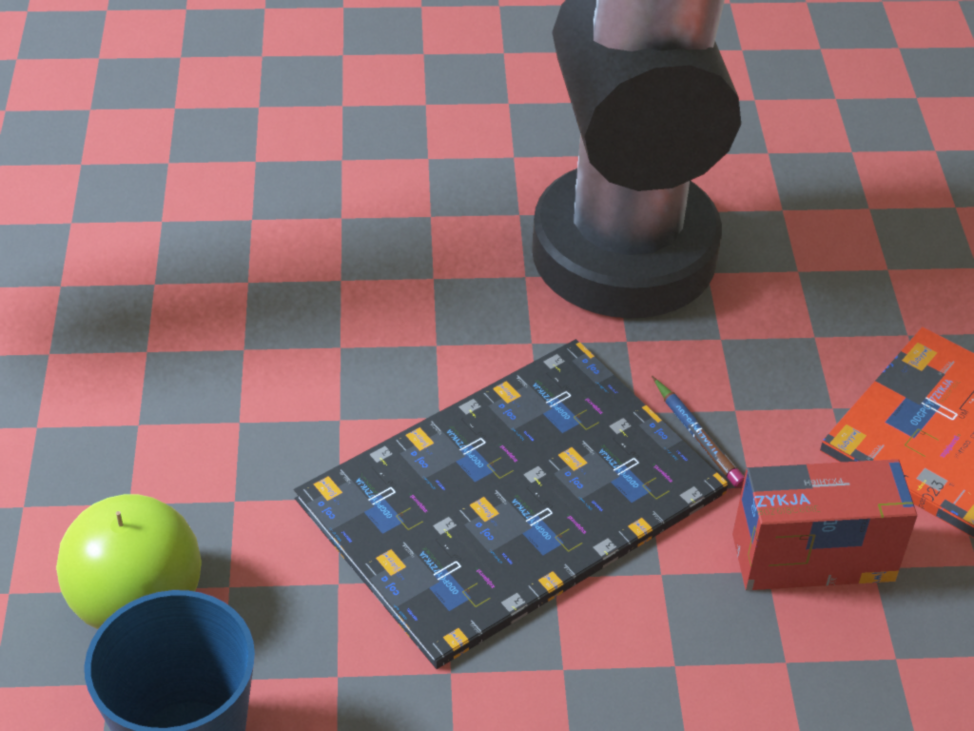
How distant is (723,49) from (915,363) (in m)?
0.34

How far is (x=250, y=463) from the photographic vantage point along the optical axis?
99.4 cm

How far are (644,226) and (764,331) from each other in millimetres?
104

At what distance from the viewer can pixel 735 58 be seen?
126.9 cm

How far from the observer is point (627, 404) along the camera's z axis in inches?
40.16

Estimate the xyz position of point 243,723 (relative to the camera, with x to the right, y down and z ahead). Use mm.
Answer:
(-119, 175, 831)

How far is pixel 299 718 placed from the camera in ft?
2.88

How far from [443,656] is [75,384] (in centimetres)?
30.0

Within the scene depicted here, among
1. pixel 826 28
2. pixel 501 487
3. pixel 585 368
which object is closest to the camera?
pixel 501 487

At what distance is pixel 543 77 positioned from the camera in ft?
4.09

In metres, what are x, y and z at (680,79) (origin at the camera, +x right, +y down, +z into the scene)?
(0.108, -0.160, 0.954)

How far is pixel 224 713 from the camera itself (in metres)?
0.79

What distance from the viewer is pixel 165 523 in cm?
88.4

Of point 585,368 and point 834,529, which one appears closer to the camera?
point 834,529

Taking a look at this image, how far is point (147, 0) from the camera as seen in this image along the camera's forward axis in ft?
4.27

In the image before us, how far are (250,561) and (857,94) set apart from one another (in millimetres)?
586

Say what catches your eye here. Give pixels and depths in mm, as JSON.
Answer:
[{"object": "book", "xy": [507, 499], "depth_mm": 969}]

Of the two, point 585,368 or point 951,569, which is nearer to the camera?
point 951,569
